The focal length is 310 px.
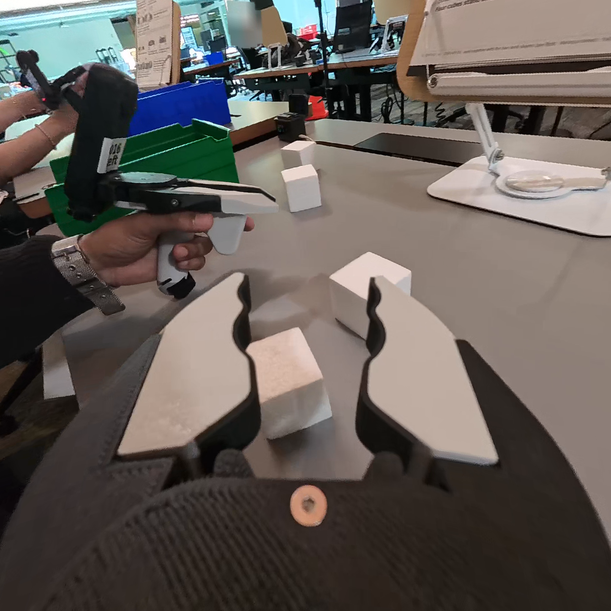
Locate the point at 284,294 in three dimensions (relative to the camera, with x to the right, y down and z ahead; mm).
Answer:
(-22, -12, 326)

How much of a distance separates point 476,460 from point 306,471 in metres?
0.16

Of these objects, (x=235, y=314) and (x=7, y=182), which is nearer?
(x=235, y=314)

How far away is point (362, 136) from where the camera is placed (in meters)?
0.69

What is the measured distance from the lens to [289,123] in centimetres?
70.3

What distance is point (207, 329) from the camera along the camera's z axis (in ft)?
0.31

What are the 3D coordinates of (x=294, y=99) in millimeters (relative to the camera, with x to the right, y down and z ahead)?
(-28, -506, 732)

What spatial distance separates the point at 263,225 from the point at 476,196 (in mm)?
297

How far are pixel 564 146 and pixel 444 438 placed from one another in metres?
0.62

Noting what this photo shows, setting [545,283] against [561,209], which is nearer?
[545,283]

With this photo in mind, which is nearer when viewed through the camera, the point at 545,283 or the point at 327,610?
the point at 327,610

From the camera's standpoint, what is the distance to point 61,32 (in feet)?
14.72

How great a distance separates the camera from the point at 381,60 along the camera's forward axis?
1676 millimetres

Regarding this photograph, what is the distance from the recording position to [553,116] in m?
2.50

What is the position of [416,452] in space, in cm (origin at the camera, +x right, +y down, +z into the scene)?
(2.4, 3.1, 6.6)

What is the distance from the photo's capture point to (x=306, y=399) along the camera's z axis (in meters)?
0.19

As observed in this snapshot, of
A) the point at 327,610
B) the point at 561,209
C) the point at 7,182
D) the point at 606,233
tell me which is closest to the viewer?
the point at 327,610

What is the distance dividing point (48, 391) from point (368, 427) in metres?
1.08

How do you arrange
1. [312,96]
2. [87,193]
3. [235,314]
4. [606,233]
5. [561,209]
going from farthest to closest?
[312,96] → [561,209] → [606,233] → [87,193] → [235,314]

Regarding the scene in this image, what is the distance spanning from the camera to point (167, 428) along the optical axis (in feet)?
0.22

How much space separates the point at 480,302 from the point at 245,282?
23.7cm

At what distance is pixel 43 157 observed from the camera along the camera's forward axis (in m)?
0.82

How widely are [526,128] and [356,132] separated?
1554 mm
